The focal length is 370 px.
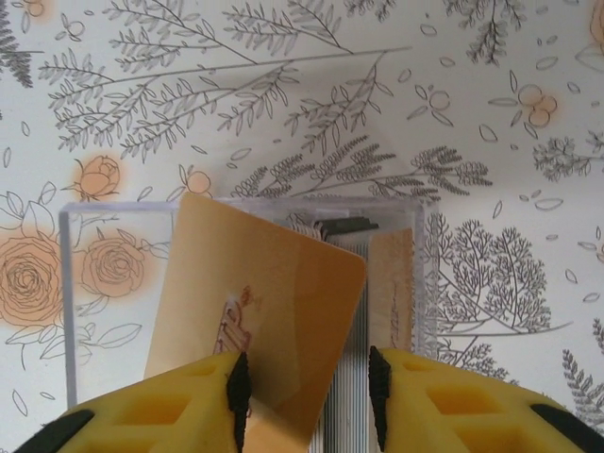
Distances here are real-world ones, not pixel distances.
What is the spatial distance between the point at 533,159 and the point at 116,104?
0.587ft

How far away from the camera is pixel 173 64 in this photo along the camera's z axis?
0.157m

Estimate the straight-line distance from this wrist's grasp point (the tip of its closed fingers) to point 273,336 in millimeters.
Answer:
12

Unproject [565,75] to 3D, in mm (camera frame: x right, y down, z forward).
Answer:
(107, -62, 150)

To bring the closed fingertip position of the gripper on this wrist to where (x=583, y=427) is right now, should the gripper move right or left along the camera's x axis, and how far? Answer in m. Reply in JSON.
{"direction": "right", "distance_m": 0.042}

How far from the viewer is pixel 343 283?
0.298ft

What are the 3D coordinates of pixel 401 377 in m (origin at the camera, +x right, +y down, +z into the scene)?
(0.019, 0.030, 0.072)

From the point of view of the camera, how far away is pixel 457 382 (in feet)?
0.231

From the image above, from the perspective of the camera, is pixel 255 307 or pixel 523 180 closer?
pixel 255 307

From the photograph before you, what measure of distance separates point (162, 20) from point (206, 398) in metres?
0.156

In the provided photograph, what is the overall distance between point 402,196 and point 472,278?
4.6cm

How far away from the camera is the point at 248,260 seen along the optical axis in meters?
0.098

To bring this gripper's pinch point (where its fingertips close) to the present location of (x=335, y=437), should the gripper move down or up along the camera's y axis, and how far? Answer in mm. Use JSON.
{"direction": "down", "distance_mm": 23}

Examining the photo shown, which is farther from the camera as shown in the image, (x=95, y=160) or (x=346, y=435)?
(x=95, y=160)

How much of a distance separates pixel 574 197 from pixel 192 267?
153mm

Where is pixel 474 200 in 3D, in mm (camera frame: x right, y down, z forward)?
(71, -11, 154)

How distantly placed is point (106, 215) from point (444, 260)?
148 millimetres

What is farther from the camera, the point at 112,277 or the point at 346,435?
the point at 112,277

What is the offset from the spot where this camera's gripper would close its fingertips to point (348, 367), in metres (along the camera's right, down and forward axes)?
(0.011, 0.004, 0.009)

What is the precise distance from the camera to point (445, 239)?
0.509 ft

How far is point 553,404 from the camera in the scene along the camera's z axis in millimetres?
63

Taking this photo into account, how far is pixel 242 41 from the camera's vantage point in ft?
0.509

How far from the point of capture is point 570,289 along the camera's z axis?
0.504 feet

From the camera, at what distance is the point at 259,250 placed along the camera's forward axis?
0.098m

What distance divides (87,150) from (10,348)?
0.098 meters
